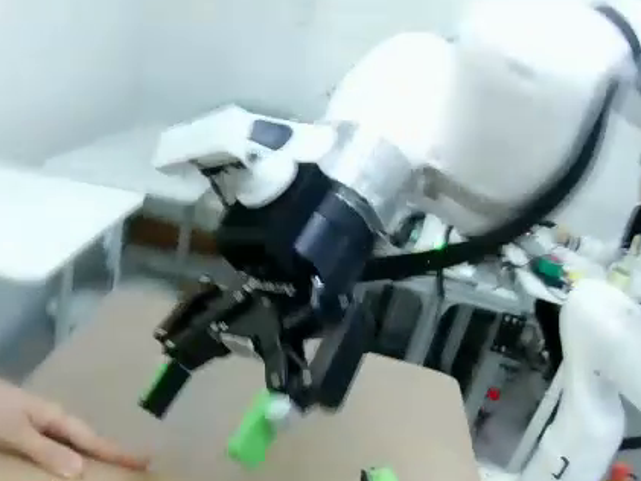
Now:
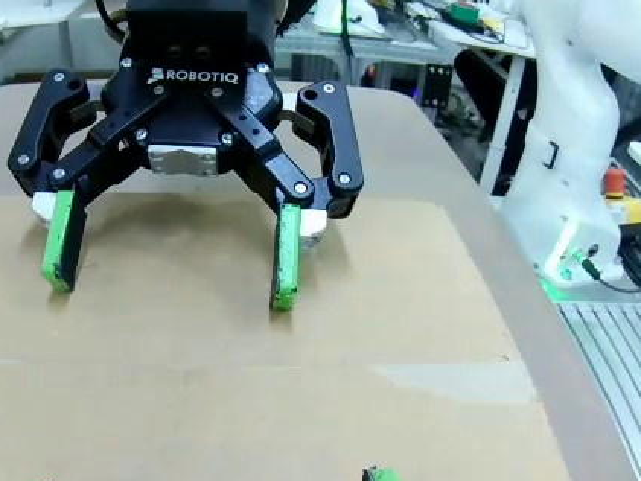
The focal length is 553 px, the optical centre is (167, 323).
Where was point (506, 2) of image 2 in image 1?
[595, 249]
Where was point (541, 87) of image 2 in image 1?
[563, 405]
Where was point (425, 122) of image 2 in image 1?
[461, 414]
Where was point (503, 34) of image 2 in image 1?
[581, 291]
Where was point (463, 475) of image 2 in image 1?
out of view
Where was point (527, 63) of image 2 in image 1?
hidden
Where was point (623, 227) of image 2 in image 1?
out of view
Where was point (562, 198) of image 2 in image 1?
out of view
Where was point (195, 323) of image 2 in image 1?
out of view
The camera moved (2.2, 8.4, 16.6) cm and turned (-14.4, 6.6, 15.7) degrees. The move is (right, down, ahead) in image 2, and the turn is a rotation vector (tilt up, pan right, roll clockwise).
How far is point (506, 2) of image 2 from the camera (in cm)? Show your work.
Match in image 1: (595, 249)
Lens distortion: too large to triangulate
Depth ≈ 167.9 cm
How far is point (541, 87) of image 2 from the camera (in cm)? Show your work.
Match in image 1: (563, 405)
Lens distortion: too large to triangulate
Depth ≈ 50.3 cm
